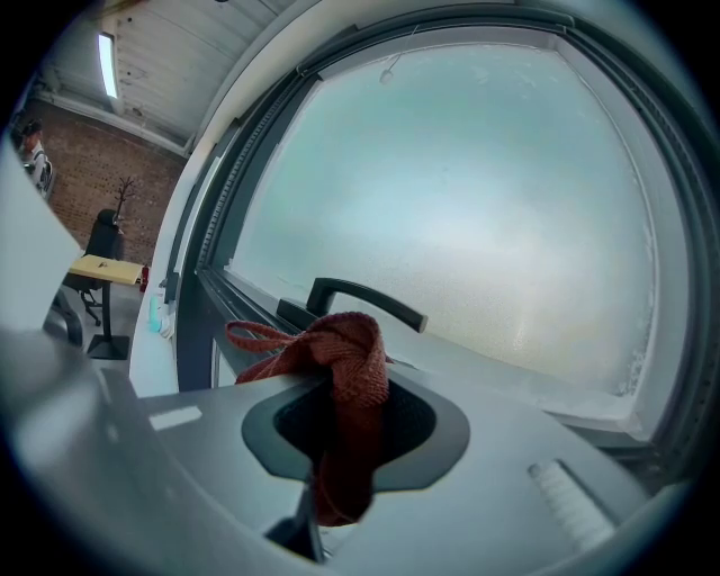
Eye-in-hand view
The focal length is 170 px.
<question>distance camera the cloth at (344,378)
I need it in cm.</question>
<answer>7.2</answer>
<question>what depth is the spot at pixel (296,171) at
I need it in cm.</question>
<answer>32.1</answer>
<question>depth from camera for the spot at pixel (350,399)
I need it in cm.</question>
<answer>7.1</answer>
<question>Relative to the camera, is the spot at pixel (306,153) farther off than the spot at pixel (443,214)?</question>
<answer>Yes.</answer>
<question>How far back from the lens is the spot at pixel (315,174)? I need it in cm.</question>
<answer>28.2</answer>
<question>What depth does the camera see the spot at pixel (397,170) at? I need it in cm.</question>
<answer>19.7</answer>
